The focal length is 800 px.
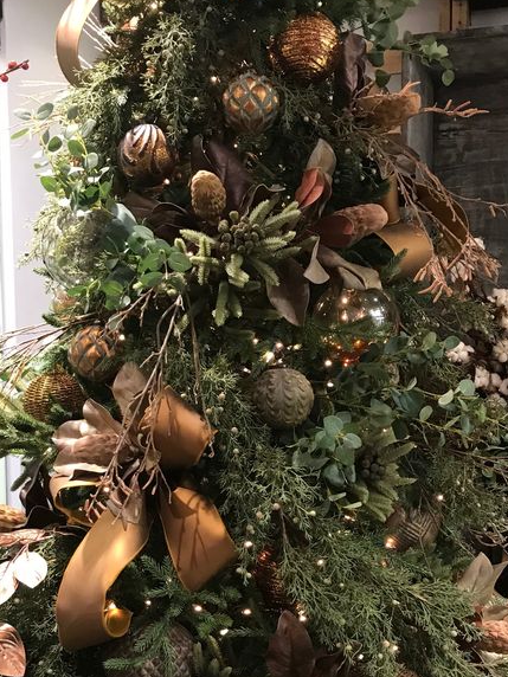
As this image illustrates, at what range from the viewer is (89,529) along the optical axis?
79cm

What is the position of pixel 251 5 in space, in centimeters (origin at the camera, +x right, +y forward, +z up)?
(0, 92, 36)

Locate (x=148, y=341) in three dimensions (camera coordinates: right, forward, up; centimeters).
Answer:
(-11, 86, 0)

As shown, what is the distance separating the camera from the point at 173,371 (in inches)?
31.9

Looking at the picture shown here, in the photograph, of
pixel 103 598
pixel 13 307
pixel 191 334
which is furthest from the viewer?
pixel 13 307

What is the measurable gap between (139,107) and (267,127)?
150 mm

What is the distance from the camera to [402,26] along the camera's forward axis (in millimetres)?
2312

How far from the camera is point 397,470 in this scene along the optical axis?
3.01 feet

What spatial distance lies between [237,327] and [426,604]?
351 mm

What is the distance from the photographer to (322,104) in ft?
3.13

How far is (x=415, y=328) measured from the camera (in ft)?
3.22

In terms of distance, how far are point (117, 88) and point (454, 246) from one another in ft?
1.51

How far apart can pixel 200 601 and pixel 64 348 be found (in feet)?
1.08

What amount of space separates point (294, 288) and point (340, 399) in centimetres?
14

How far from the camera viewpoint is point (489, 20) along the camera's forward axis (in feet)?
7.19

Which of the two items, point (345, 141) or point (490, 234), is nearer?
point (345, 141)

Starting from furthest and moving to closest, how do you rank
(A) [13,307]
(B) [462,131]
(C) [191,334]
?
1. (B) [462,131]
2. (A) [13,307]
3. (C) [191,334]

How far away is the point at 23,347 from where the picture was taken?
896mm

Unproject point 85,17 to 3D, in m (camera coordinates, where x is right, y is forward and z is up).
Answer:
(-0.18, 0.89, 0.34)

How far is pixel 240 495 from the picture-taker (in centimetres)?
78

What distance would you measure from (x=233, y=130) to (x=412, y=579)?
54 cm

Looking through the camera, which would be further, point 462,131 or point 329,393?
point 462,131

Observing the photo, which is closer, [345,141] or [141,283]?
[141,283]
